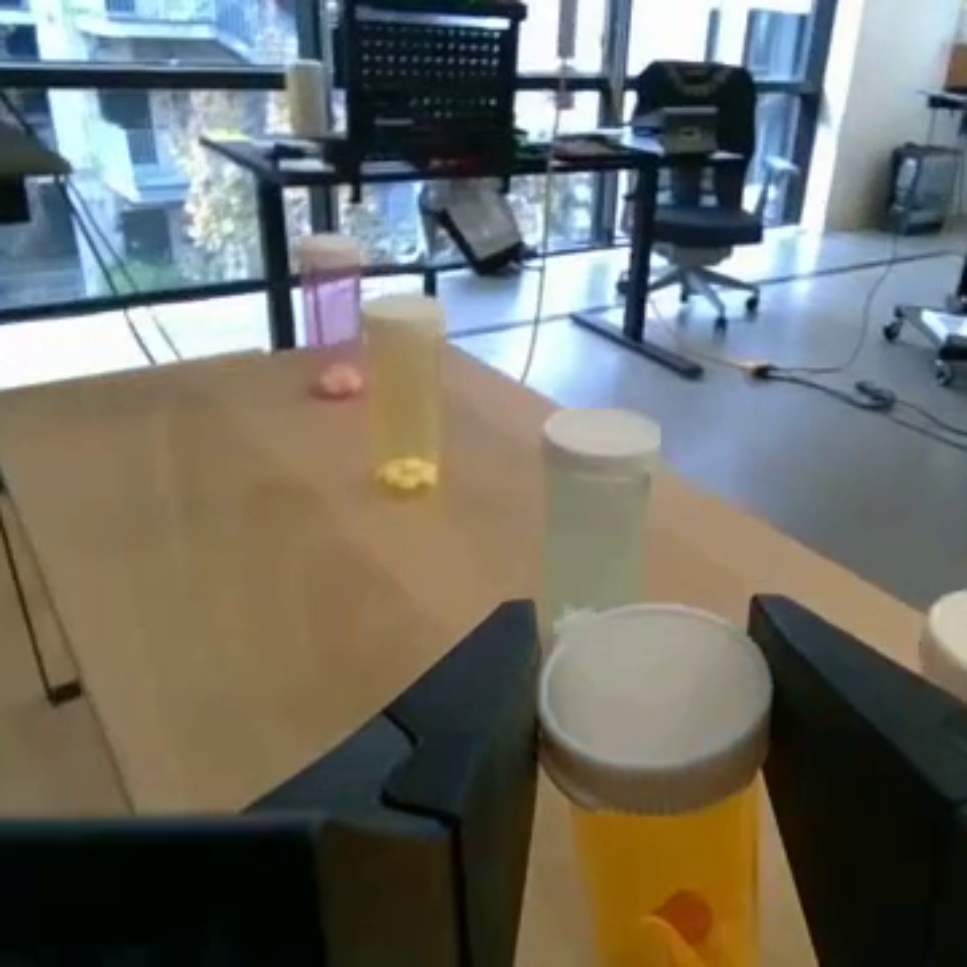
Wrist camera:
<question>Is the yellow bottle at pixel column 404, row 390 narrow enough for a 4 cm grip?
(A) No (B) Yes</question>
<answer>B</answer>
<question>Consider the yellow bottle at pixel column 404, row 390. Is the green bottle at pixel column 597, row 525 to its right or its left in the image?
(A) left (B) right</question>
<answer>B</answer>
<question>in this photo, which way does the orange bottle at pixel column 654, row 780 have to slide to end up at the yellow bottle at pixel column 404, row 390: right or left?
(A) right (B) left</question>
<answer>B</answer>
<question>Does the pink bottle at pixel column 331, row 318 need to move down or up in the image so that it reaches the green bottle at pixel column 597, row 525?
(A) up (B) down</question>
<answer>B</answer>
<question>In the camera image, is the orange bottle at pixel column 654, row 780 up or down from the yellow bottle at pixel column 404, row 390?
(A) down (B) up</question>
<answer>A</answer>
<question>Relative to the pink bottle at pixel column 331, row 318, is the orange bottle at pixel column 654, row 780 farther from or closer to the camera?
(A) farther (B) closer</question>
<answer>B</answer>
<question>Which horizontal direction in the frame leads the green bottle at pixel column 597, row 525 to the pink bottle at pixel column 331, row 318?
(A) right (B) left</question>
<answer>B</answer>
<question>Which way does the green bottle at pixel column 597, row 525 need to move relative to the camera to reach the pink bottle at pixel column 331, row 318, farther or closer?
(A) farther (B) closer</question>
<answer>A</answer>
